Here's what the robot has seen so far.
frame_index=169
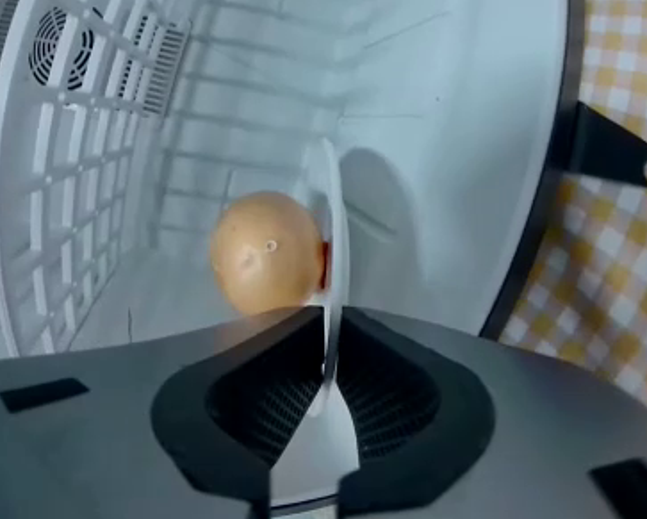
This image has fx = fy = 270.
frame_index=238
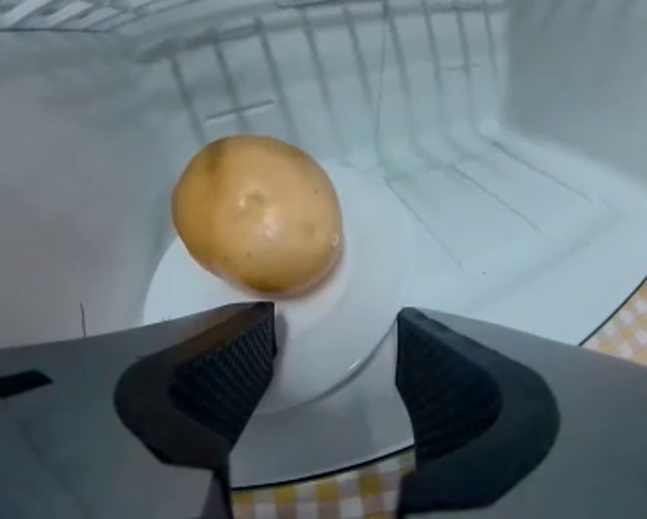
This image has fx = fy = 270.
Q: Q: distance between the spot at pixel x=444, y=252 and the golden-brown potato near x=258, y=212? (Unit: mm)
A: 110 mm
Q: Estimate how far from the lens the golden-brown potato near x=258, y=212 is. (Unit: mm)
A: 110 mm
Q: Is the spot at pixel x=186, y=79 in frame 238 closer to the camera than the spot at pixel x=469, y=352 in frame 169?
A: nope
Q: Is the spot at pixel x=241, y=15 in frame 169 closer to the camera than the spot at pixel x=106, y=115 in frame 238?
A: nope
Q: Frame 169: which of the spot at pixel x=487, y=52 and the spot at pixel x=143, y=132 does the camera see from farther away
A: the spot at pixel x=143, y=132
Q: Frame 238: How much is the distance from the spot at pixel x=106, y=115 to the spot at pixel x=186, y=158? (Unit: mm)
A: 81 mm
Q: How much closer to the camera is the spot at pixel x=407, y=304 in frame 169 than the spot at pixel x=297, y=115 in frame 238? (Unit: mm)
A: 70 mm
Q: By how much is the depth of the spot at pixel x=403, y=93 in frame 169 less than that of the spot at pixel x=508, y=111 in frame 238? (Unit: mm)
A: 86 mm
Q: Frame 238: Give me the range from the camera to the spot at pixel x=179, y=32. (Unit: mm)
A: 140 mm
